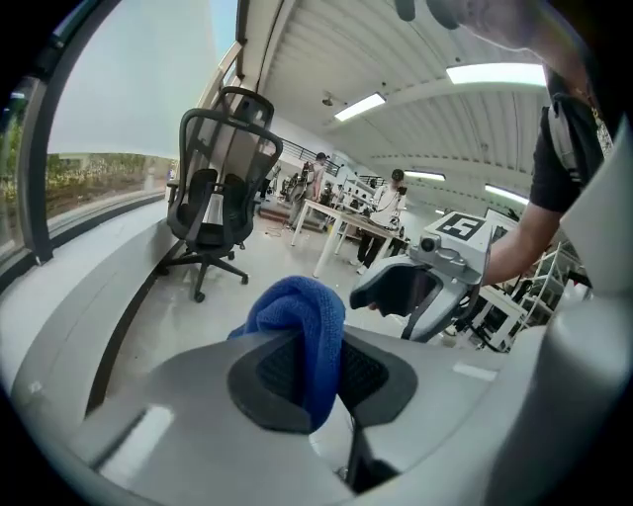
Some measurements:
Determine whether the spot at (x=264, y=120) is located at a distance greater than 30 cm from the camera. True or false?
true
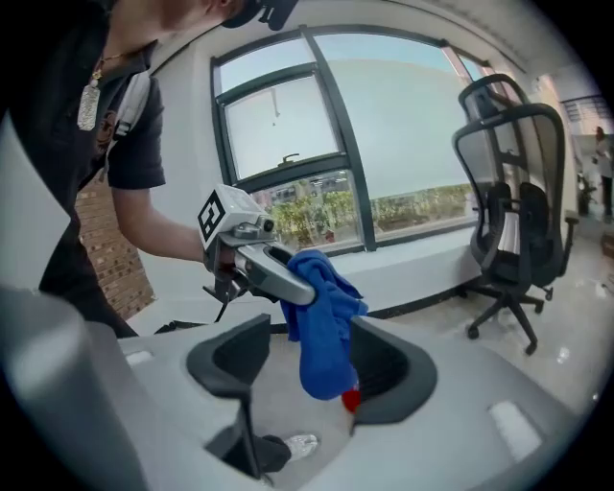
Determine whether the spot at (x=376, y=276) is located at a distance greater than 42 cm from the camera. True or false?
true
